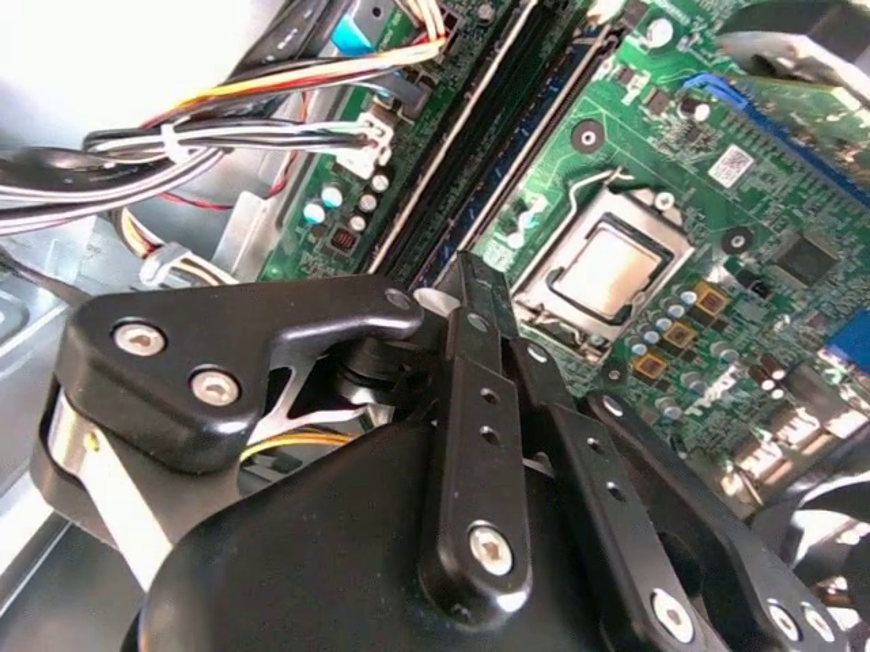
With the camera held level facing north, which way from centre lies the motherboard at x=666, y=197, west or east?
east
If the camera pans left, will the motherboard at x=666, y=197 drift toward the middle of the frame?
no
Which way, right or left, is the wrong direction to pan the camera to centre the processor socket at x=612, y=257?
left
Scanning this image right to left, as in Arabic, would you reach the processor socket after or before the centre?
before
